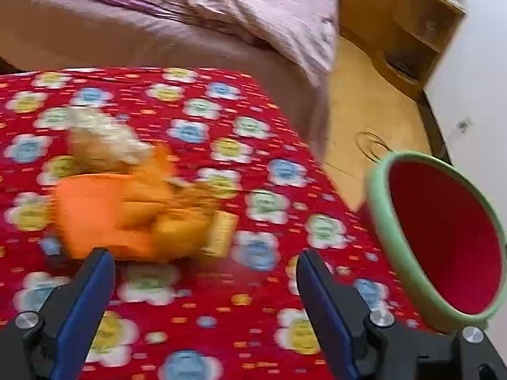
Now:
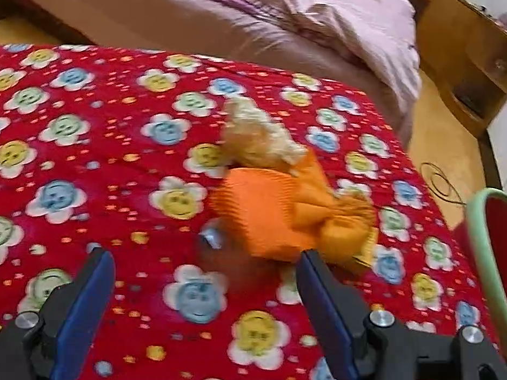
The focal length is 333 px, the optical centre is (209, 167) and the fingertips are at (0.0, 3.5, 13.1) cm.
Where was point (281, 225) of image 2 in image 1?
[108, 226]
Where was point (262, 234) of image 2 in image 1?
[85, 237]
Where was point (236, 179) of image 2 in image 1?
[62, 188]
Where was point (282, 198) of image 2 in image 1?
[111, 199]
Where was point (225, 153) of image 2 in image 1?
[78, 162]
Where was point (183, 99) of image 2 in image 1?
[47, 116]
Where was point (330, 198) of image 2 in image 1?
[167, 192]
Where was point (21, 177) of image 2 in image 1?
out of view
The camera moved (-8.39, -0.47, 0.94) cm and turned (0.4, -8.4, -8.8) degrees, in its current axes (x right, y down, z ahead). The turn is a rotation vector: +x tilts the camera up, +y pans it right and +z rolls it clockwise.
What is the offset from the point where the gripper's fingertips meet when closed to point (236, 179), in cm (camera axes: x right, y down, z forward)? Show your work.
In image 1: (62, 188)
Lens distortion: too large to triangulate
Depth: about 20.7 cm
Right of the camera = (x - centre x) * depth / focal length = (236 - 209) * 20.7 / 333 = 1.7 cm
Down from the camera = (y - centre y) * depth / focal length = (179 - 167) * 20.7 / 333 = 0.7 cm
Offset = (right, down, depth) - fingertips = (1.7, 0.7, 20.7) - (0.0, 3.5, 13.1) = (1.7, -2.8, 7.6) cm
Is that point where the fingertips would close? no
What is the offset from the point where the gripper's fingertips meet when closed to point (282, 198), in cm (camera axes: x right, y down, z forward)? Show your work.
In image 1: (111, 199)
Lens distortion: small
Corrected for the turn = (111, 199) rotated by (-0.4, 8.4, 8.8) degrees = (158, 189)
Shift in x = 158 - 282 = -124 px
Pixels from centre = 158 - 209 = -51 px
Depth = (focal length * move right - pixels from centre * move ahead) / shift = (333 * (-8.39) - (-51) * 0.94) / (-124) = (-2793.87 - (-47.94)) / (-124) = -2745.93 / (-124) = 22.1 cm
Right of the camera = (x - centre x) * depth / focal length = (282 - 209) * 22.1 / 333 = 4.8 cm
Down from the camera = (y - centre y) * depth / focal length = (198 - 167) * 22.1 / 333 = 2.1 cm
Offset = (right, down, depth) - fingertips = (4.8, 2.1, 22.1) - (0.0, 3.5, 13.1) = (4.8, -1.4, 9.0) cm
Is that point where the fingertips would close? no
